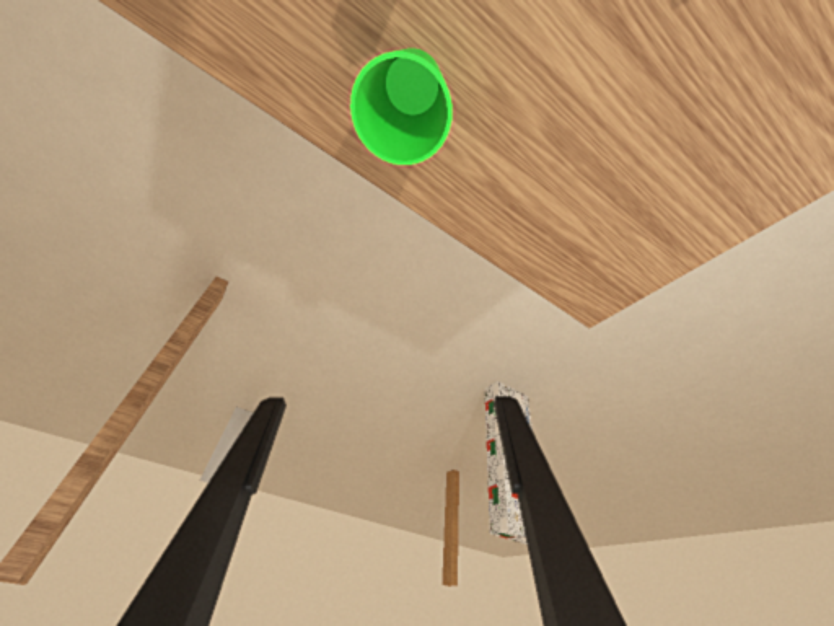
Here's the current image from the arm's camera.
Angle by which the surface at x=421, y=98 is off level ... 1°
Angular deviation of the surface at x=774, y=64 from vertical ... 90°
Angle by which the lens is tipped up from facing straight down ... 47°
